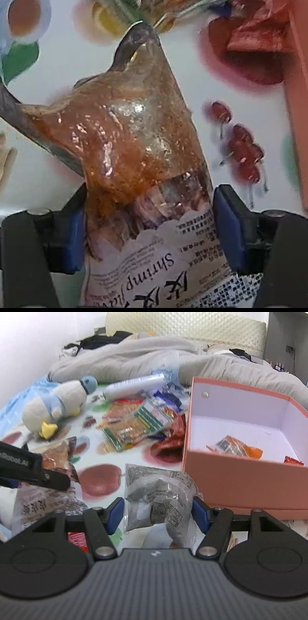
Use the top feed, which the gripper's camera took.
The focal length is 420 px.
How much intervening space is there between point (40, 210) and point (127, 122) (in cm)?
10.3

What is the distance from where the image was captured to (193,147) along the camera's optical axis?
160 millimetres

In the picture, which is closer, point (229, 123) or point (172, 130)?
point (172, 130)

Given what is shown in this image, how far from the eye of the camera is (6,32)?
0.283 meters

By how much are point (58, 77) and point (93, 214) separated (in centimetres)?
17.0

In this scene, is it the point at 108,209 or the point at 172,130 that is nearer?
the point at 108,209

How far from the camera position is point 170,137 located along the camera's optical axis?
0.155 meters

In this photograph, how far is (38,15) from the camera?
301mm

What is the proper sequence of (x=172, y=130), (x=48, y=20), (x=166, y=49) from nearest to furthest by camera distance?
(x=172, y=130)
(x=48, y=20)
(x=166, y=49)

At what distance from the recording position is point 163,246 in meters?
0.141

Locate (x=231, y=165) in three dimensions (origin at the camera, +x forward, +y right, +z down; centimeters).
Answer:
(30.2, 5.6, 0.9)

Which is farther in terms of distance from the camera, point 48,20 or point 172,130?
point 48,20

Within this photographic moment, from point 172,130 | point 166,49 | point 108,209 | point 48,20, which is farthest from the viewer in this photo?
point 166,49

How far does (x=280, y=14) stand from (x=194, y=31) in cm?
8.6

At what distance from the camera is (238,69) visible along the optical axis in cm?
35.6

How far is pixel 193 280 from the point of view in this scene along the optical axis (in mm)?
146

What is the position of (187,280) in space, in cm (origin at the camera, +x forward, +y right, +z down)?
(14.5, 1.2, 4.6)

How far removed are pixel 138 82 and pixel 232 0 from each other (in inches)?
10.47

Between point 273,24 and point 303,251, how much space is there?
322 millimetres

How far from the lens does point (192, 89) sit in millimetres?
324

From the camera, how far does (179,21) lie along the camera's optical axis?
35.6cm

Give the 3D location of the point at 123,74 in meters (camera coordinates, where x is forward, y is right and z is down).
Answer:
(0.165, -0.012, -0.032)

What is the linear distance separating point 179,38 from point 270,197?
15.4cm
